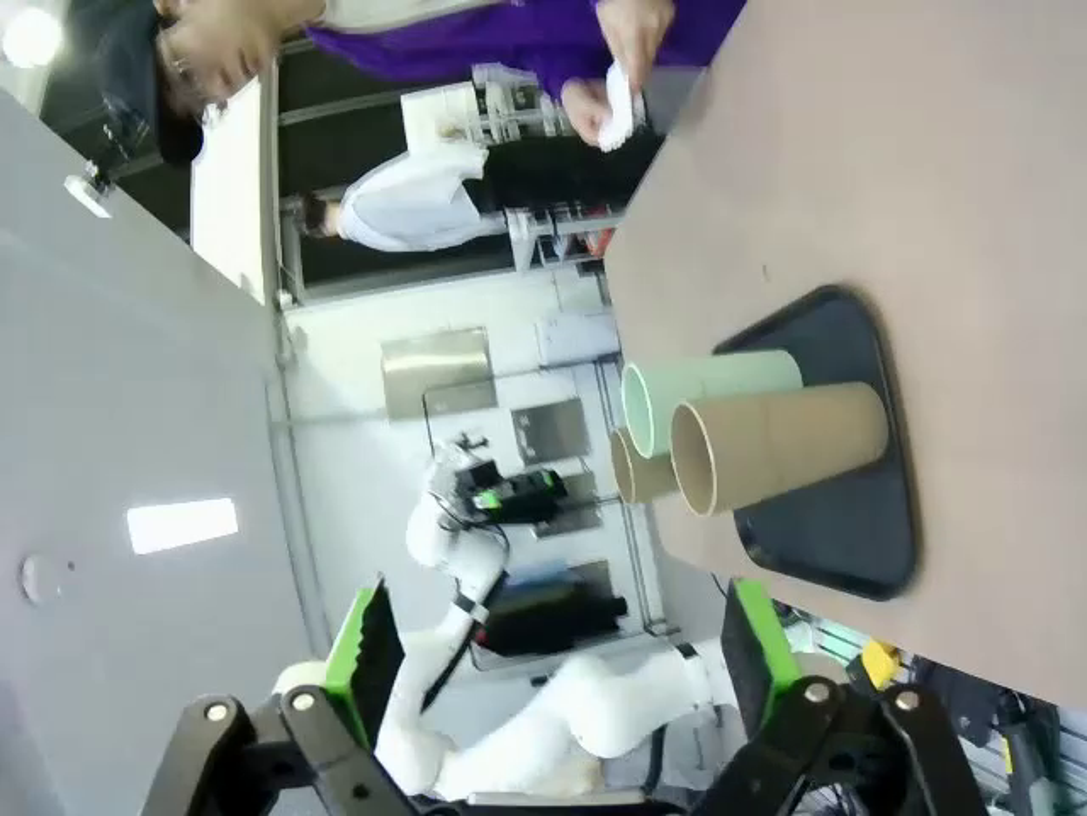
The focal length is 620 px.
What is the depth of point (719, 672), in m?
0.911
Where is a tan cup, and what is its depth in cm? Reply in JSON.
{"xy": [753, 449], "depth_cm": 40.3}
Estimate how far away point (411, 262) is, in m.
4.500
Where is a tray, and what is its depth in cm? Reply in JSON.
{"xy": [839, 534], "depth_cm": 51.5}
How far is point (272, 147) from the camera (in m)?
4.409
